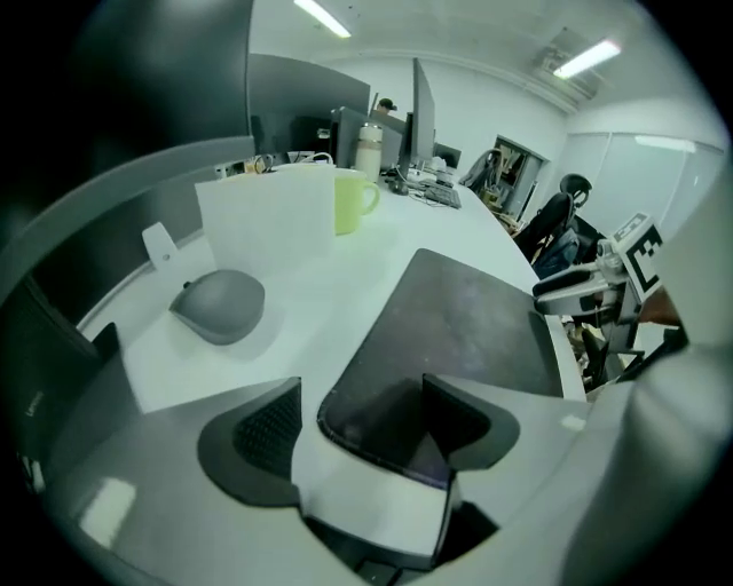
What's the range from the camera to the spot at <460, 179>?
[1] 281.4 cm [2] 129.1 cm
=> [2] 129.1 cm
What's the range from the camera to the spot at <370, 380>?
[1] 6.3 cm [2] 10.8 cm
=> [2] 10.8 cm
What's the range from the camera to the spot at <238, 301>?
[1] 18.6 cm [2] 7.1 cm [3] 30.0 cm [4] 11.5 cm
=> [4] 11.5 cm
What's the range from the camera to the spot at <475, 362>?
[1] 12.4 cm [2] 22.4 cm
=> [1] 12.4 cm
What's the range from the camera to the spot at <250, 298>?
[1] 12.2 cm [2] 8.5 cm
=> [1] 12.2 cm
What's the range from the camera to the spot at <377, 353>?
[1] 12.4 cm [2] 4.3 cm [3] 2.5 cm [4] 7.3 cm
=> [1] 12.4 cm
